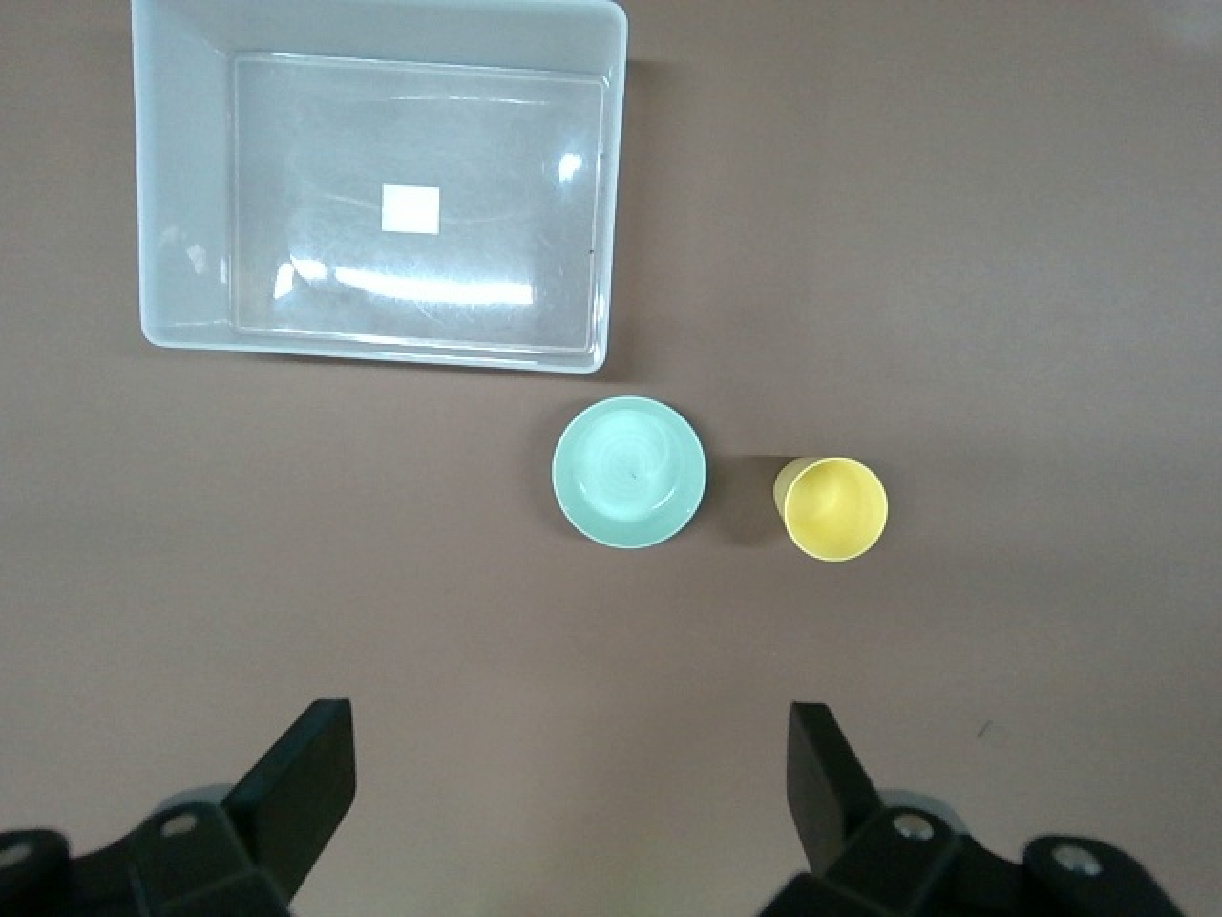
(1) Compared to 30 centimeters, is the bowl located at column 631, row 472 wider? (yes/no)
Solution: No.
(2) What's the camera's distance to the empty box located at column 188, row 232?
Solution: 54.1 centimeters.
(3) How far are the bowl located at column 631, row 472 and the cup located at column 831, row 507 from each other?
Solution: 16.4 centimeters.
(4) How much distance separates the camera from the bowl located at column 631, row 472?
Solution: 62.0 centimeters.
